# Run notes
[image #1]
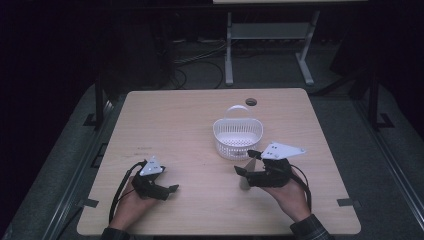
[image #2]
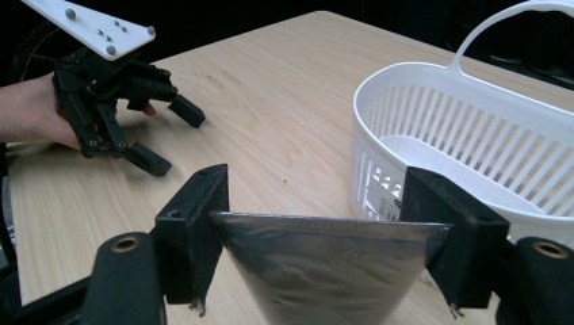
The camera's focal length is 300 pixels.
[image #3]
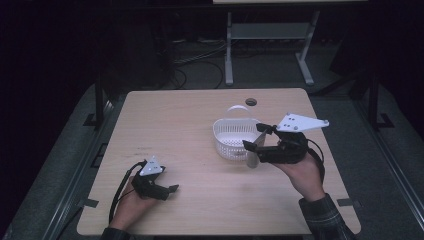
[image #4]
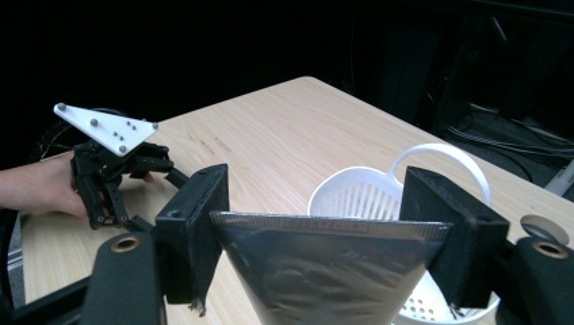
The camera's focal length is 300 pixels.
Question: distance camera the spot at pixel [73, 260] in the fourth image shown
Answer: Approximately 0.331 m

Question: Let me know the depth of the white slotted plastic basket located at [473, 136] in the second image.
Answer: Approximately 0.231 m

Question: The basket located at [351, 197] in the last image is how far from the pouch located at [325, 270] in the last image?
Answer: Approximately 0.249 m

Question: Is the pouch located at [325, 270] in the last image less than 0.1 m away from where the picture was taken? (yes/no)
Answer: Yes

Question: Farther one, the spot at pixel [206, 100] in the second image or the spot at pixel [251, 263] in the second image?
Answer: The spot at pixel [206, 100] in the second image

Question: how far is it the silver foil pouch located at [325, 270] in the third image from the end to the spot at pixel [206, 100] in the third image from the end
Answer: Approximately 0.360 m

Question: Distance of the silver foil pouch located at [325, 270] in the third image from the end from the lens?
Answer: Approximately 0.075 m

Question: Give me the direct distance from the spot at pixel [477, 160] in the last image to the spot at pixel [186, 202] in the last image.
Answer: Approximately 0.516 m

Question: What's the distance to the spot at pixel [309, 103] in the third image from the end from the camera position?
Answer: Approximately 0.380 m

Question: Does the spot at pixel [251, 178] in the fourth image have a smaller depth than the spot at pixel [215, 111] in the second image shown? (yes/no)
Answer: No

